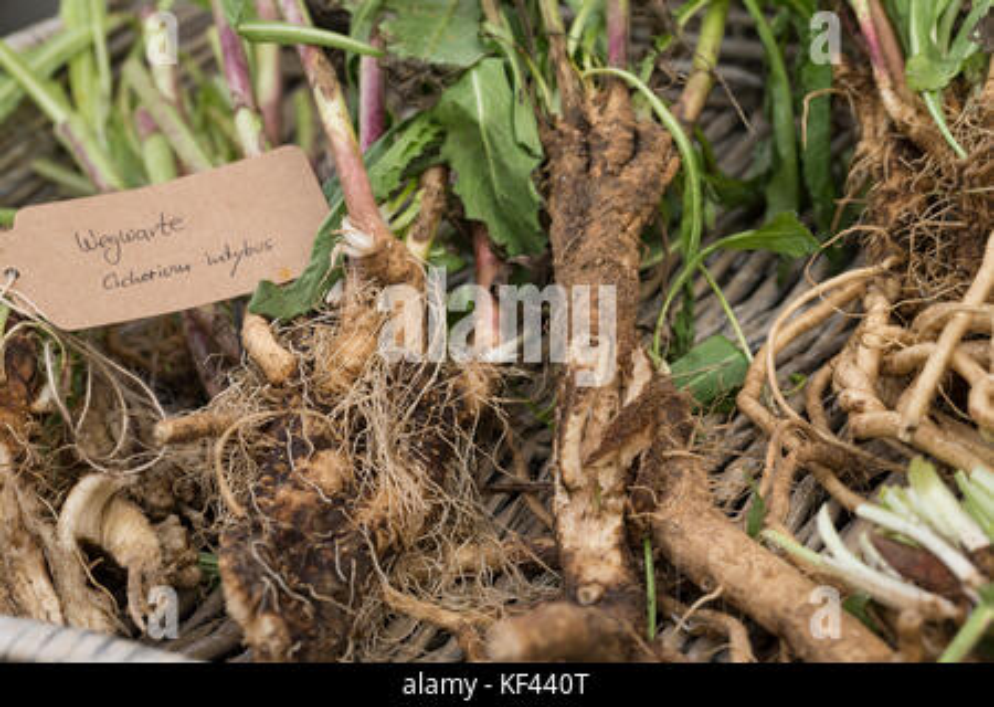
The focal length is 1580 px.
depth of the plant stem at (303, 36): 0.555 m
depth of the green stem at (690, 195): 0.563 m
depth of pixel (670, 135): 0.553 m
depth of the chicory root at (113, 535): 0.526 m
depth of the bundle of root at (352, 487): 0.512 m
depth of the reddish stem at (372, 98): 0.583 m
